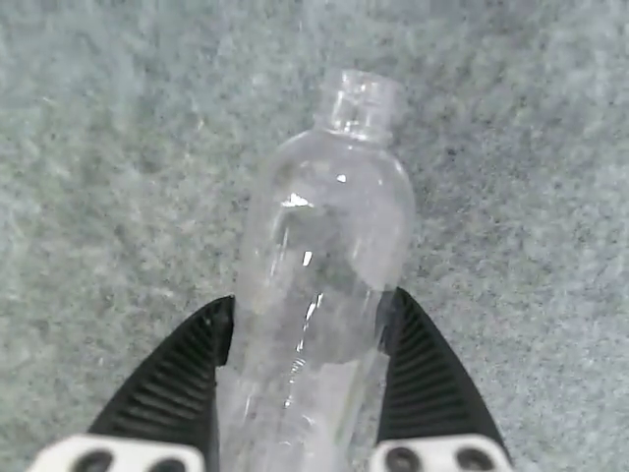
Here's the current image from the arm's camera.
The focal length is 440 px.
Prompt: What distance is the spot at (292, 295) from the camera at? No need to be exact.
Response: 5 inches

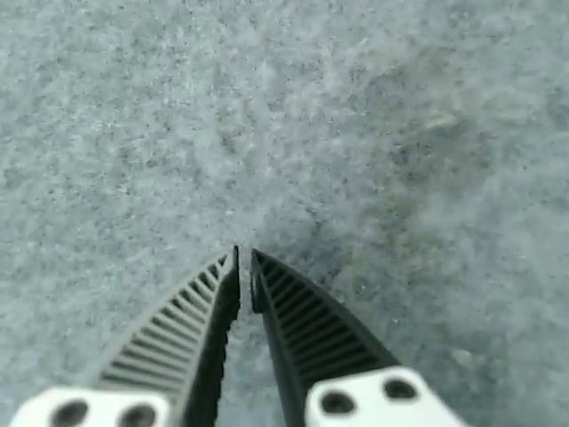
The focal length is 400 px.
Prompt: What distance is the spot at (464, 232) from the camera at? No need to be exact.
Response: 6 inches

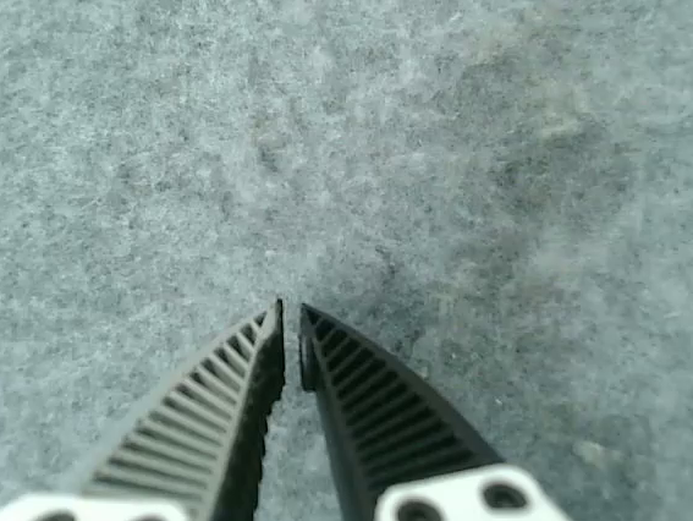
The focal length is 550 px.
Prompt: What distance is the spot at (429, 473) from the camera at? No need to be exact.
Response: 3 inches

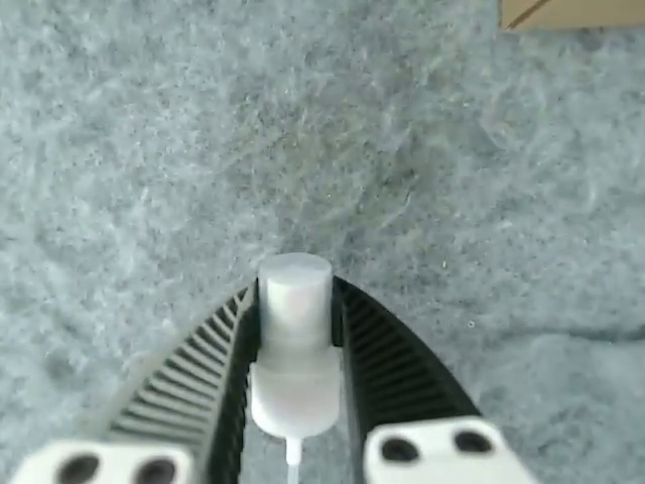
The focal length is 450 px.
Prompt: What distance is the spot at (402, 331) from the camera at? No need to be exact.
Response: 4 inches

